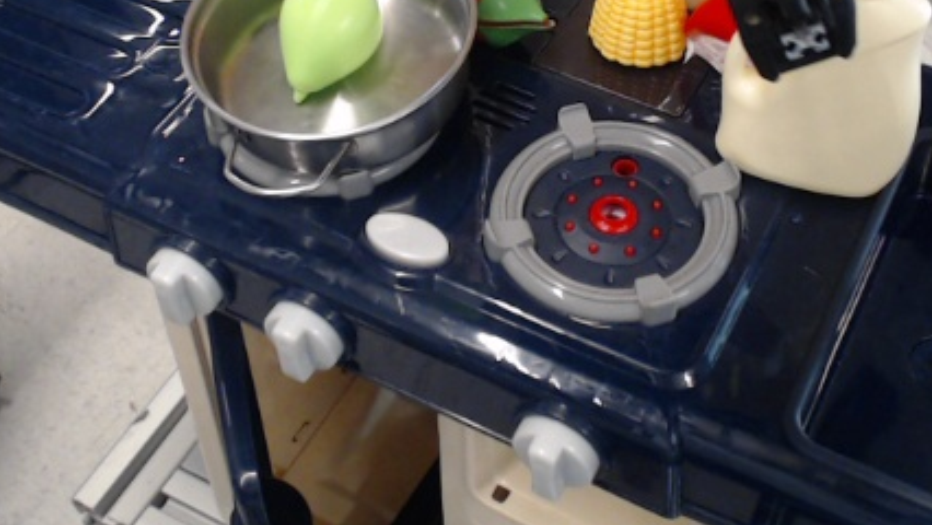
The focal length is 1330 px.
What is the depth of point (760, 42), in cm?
32.3
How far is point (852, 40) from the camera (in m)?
0.333
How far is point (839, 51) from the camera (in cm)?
34.9
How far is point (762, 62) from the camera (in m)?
0.334
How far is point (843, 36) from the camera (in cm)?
33.0
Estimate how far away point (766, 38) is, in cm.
32.2
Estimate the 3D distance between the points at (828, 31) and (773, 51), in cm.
1.5
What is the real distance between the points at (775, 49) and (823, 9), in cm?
3.0
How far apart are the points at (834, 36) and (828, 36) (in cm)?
0.2
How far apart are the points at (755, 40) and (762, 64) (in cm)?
1.5
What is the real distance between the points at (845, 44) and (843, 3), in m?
0.023
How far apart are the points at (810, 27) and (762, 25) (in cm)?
1.5
